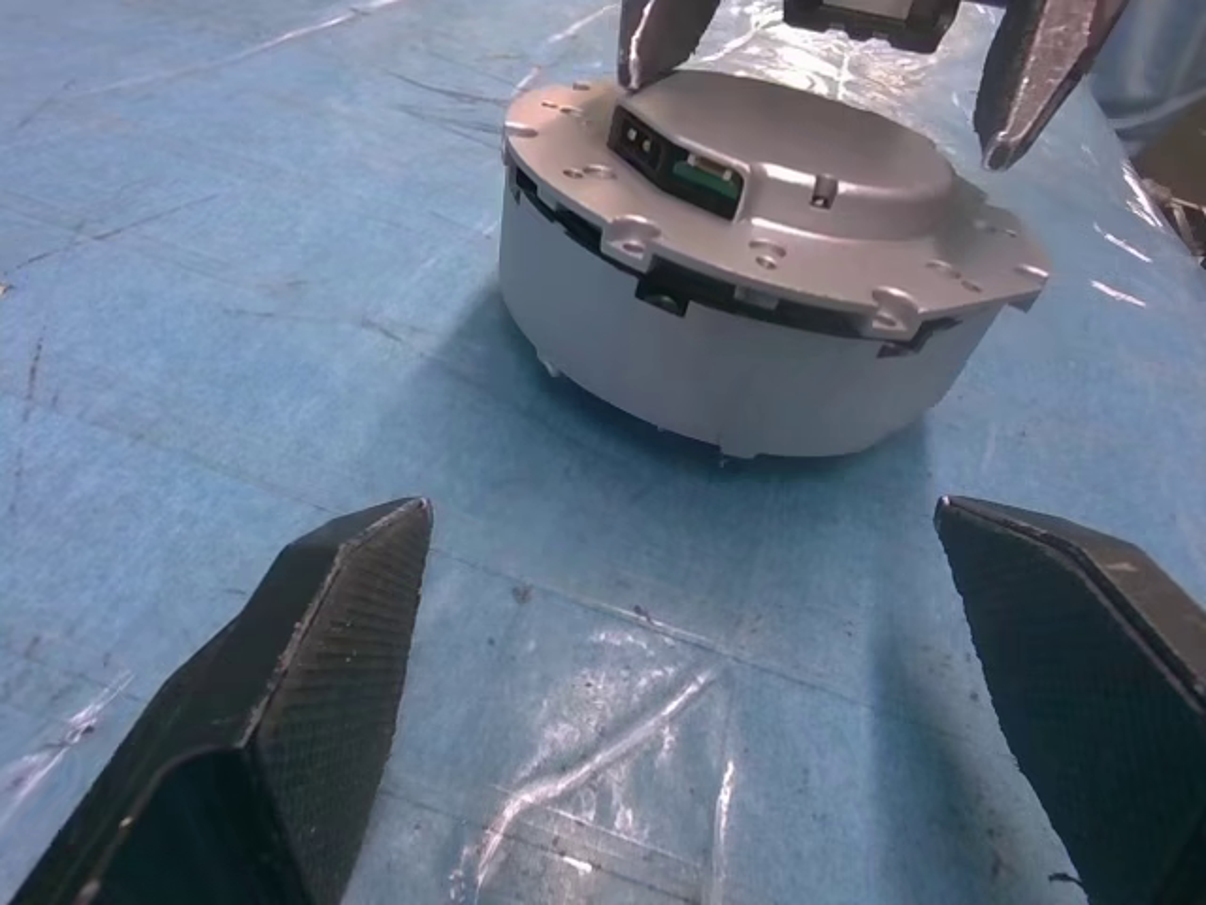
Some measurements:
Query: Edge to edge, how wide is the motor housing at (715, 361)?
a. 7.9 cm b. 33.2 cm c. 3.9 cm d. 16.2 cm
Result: a. 7.9 cm
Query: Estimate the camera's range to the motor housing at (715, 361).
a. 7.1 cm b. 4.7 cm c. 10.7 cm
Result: c. 10.7 cm
